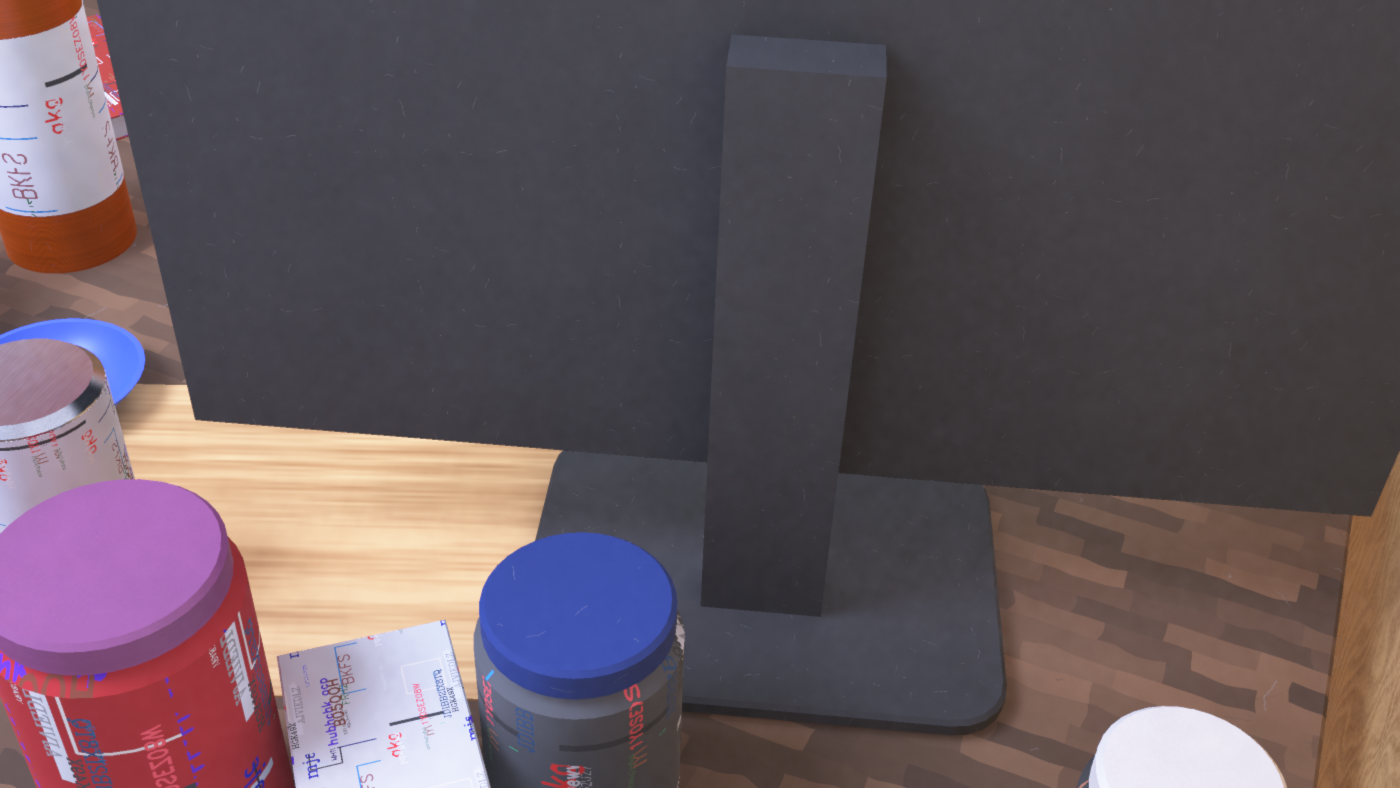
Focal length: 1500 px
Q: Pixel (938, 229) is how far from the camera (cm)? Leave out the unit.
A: 57.9
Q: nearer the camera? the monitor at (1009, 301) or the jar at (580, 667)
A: jar
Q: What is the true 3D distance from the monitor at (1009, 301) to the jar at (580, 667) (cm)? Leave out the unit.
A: 22.5
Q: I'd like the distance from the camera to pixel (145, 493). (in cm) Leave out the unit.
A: 52.5
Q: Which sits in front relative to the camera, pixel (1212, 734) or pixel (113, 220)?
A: pixel (1212, 734)
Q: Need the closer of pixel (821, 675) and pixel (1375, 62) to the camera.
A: pixel (1375, 62)
